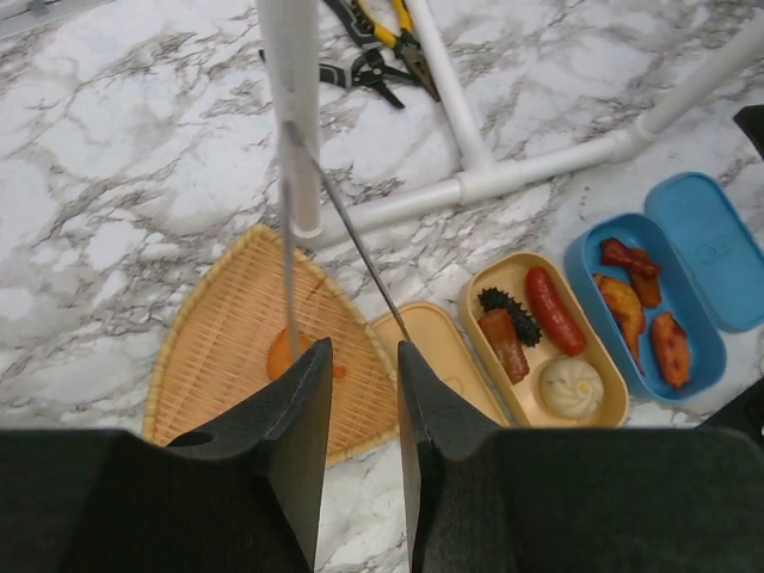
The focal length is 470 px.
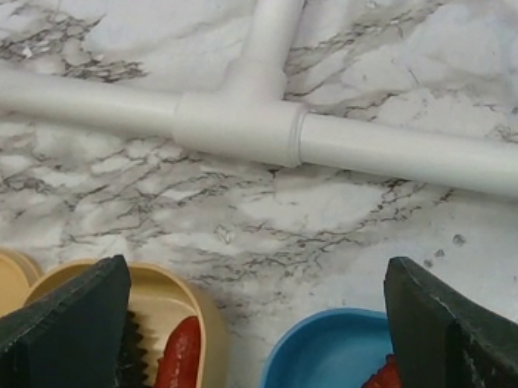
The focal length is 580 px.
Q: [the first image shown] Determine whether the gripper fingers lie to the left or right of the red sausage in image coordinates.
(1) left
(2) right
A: 1
